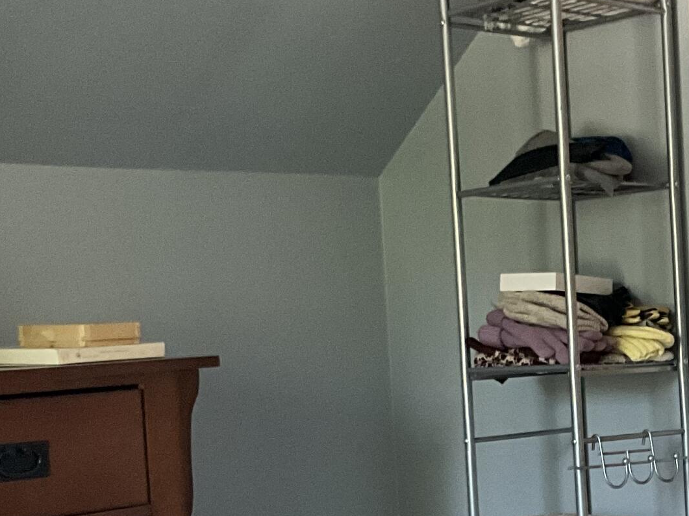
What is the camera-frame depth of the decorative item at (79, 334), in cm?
275.8
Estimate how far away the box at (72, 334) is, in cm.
275.8
